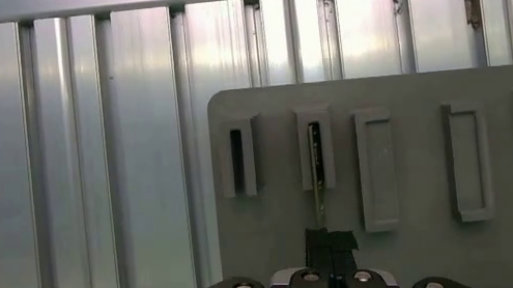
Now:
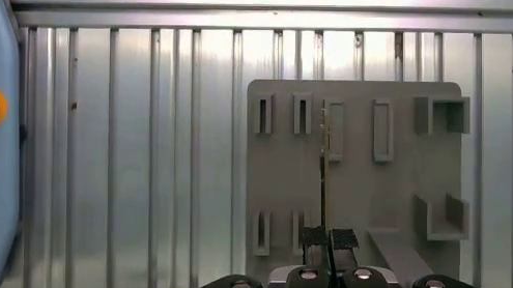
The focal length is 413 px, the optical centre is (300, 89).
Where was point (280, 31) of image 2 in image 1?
[255, 0]
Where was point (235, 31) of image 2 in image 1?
[173, 8]
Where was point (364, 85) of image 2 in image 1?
[421, 81]
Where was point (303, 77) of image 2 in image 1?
[306, 78]
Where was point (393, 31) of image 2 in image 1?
out of view
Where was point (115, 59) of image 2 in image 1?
out of view
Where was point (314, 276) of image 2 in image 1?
on the gripper
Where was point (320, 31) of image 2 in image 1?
out of view
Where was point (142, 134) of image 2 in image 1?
[19, 216]
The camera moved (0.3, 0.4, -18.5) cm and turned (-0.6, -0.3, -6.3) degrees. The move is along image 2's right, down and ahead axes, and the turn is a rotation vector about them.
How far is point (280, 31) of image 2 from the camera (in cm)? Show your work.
In image 1: (255, 0)
Lens distortion: small
Corrected for the turn = (255, 0) rotated by (0.6, 0.3, 6.3) degrees = (267, -9)
Disparity in y = -9 - 31 = -40 px
Pixels from centre = -9 - 89 = -98 px
Depth = (focal length * move down - pixels from centre * move ahead) / disparity = (413 * 0.4 - (-98) * (-18.5)) / (-40) = (165.2 - 1813) / (-40) = -1647.8 / (-40) = 41.2 cm
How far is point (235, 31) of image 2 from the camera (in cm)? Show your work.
In image 1: (173, 8)
Lens distortion: small
Corrected for the turn = (173, 8) rotated by (0.6, 0.3, 6.3) degrees = (185, -10)
Disparity in x = 185 - 235 = -50 px
Pixels from centre = 185 - 300 = -115 px
Depth = (focal length * move right - pixels from centre * move ahead) / disparity = (413 * 0.3 - (-115) * (-18.5)) / (-50) = (123.9 - 2127.5) / (-50) = -2003.6 / (-50) = 40.1 cm
